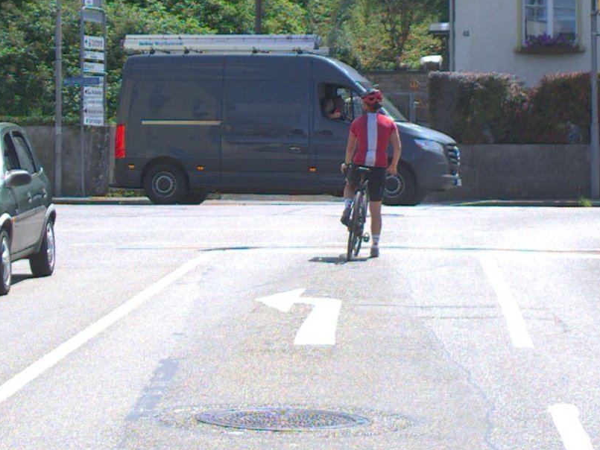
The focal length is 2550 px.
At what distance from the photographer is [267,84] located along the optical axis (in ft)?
143

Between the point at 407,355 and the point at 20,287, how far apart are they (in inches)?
219

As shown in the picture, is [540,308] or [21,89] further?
[21,89]

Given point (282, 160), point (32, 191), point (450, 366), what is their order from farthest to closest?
point (282, 160), point (32, 191), point (450, 366)

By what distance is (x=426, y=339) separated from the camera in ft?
56.2

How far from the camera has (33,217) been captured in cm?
2083

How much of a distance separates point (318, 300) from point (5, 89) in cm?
3492

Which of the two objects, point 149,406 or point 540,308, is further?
point 540,308

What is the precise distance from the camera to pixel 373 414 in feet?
42.6

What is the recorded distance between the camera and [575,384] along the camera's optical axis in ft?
47.9

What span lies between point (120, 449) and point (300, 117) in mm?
31812

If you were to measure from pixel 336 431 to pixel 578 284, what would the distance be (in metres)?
10.6

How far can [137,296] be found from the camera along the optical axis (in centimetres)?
2065

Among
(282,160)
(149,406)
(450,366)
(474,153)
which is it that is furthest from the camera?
(474,153)

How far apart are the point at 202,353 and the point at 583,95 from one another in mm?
34979

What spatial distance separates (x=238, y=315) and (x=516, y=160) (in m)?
32.4

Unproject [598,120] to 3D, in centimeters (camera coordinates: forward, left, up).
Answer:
(5050, -586, 205)

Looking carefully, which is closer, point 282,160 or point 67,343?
point 67,343

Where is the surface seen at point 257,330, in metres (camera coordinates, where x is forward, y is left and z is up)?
(17.36, 0.29, -0.71)

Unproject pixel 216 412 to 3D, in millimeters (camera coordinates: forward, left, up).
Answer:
(12978, 423, -944)

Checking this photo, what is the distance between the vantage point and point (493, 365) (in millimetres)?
15527

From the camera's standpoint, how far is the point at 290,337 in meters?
17.1

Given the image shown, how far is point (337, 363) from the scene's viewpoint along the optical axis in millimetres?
15507
